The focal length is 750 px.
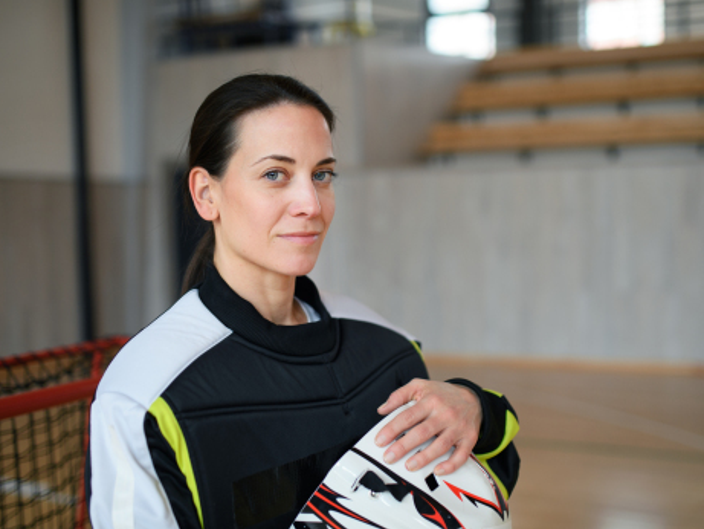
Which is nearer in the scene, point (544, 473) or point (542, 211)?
point (544, 473)

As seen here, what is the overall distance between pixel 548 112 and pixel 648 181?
7.06 ft

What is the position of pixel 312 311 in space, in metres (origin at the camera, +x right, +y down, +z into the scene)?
(-0.07, 0.09, 1.41)

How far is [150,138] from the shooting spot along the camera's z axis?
7.38 m

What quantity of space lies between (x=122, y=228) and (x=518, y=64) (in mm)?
4577

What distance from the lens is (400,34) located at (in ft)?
34.7

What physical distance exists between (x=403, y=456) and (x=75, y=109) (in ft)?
20.4

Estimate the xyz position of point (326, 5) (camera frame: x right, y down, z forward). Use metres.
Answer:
(-0.40, -3.98, 11.54)

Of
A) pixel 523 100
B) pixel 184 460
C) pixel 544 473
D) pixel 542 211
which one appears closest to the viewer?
pixel 184 460

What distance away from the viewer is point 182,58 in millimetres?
7193

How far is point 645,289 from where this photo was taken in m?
5.69

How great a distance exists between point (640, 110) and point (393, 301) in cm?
322

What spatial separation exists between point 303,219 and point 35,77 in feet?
19.4

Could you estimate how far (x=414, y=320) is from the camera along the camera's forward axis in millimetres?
6403

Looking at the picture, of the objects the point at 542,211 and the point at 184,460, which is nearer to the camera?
the point at 184,460

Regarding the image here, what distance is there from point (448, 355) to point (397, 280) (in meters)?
0.78

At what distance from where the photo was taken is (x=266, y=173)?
117 centimetres

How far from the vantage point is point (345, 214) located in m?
6.58

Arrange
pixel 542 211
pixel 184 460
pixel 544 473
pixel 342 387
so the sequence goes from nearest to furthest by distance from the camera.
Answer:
pixel 184 460
pixel 342 387
pixel 544 473
pixel 542 211

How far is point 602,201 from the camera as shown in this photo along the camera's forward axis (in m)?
5.82

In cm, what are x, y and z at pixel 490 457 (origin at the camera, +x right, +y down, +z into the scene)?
(26, 36, 136)

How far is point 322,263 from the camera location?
22.0 ft

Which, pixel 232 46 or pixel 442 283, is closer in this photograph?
pixel 442 283
